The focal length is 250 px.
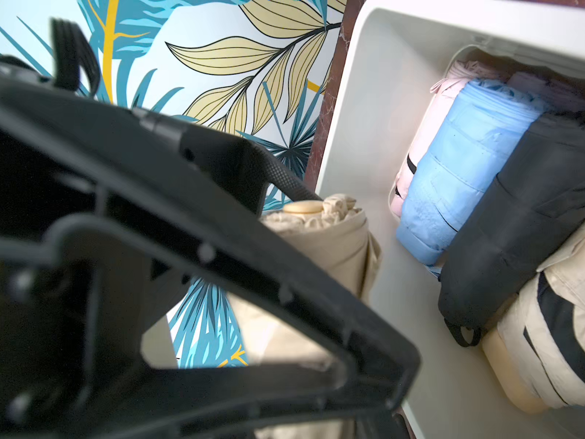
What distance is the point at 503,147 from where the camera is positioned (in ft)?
0.524

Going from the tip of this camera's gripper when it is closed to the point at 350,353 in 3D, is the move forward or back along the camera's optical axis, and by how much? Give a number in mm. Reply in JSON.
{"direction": "back", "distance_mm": 42}

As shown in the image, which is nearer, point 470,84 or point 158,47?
point 470,84

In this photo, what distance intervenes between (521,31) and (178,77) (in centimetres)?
59.9

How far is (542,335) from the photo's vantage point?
14.2 centimetres

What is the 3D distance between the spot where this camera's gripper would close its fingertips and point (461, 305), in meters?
0.154

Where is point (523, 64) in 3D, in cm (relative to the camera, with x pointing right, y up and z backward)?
(17.8, 11.2, -17.7)

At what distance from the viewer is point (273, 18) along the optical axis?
50.8 centimetres

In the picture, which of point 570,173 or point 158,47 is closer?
point 570,173

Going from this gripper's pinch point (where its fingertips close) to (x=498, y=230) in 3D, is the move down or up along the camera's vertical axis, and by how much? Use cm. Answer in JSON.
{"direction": "up", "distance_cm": 4.4}

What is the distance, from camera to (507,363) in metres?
0.173

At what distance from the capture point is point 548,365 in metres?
0.140

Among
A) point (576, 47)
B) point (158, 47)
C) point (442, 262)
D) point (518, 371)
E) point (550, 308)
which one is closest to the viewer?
point (576, 47)

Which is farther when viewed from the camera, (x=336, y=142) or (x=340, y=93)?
(x=336, y=142)

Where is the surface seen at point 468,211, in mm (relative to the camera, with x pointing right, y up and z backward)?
(147, 6, -196)

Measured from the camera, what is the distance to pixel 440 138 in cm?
20.2

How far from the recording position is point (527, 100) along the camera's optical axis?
152 millimetres

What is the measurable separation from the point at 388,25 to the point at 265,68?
44.0 centimetres

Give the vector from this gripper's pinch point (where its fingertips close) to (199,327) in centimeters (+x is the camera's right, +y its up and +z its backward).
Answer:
(-25.2, -21.7, -57.5)

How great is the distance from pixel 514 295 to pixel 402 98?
0.625ft

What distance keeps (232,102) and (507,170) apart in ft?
1.930

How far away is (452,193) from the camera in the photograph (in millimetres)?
198

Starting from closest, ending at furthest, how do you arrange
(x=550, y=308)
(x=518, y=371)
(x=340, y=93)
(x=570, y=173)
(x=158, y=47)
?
(x=570, y=173)
(x=550, y=308)
(x=518, y=371)
(x=340, y=93)
(x=158, y=47)

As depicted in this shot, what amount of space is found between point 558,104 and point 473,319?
153 mm

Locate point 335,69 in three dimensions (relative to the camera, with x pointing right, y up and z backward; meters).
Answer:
(0.096, 0.308, -0.532)

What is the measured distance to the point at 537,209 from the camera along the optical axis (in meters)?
0.129

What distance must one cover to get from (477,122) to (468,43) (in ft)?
0.297
